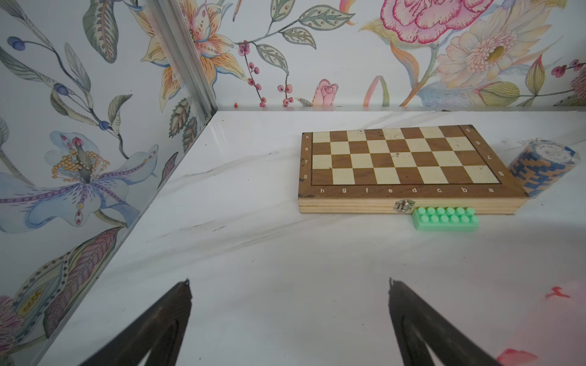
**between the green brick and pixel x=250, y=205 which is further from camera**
pixel x=250, y=205

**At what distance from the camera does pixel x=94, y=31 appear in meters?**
0.277 meters

